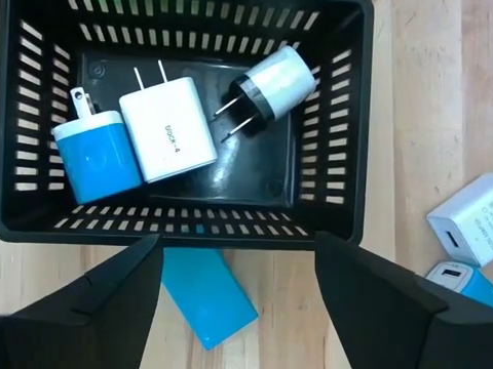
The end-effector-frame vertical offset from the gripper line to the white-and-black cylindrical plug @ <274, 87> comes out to 46 mm up.
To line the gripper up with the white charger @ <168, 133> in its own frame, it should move 30 mm left and 25 mm up.
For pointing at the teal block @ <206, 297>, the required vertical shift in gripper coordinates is down.
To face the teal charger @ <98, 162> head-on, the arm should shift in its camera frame up.
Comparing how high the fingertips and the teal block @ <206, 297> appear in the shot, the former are higher.
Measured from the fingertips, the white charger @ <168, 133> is 73 mm away.
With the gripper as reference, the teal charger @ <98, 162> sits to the left.
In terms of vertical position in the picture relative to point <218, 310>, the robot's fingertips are further up.
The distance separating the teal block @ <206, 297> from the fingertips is 80 mm.
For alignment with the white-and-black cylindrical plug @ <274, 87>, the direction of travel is right.
